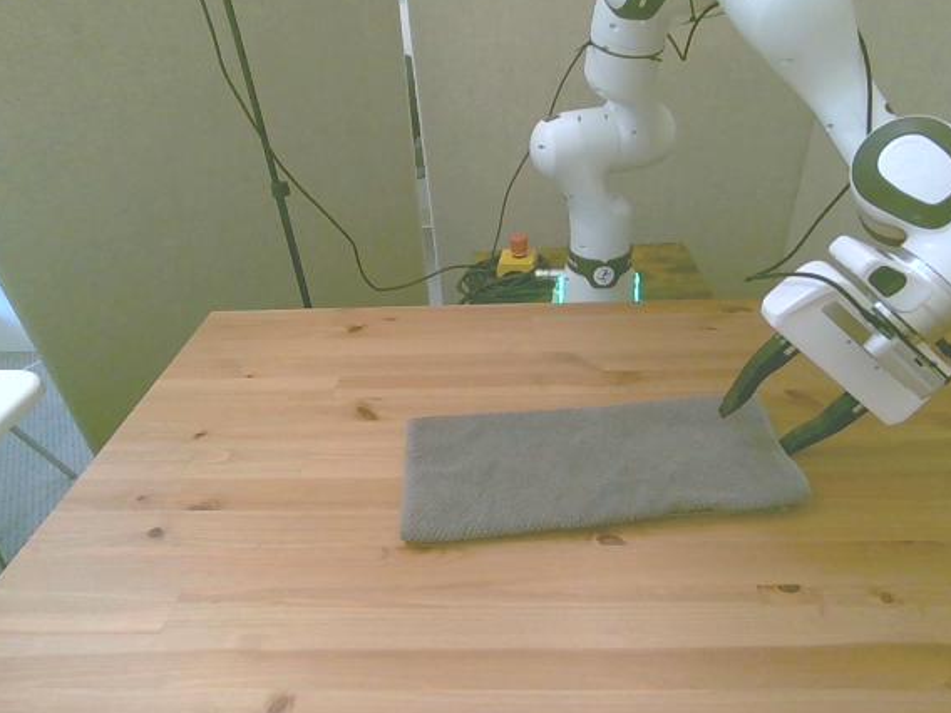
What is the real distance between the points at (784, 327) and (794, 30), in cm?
30.4
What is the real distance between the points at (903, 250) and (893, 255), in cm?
0.9
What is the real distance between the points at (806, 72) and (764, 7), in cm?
8.9
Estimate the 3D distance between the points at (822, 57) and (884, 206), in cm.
19.9
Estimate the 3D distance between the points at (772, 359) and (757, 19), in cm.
34.5
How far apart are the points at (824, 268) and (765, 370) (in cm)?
10.9
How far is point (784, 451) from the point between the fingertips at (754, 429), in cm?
4.1
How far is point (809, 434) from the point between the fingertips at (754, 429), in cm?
5.4
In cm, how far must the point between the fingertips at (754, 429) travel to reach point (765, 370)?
7.8
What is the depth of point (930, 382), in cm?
63.1
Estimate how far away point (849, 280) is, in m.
0.572
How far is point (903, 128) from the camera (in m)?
0.577
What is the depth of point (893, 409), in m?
0.646
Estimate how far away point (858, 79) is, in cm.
69.8
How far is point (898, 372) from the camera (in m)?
0.629
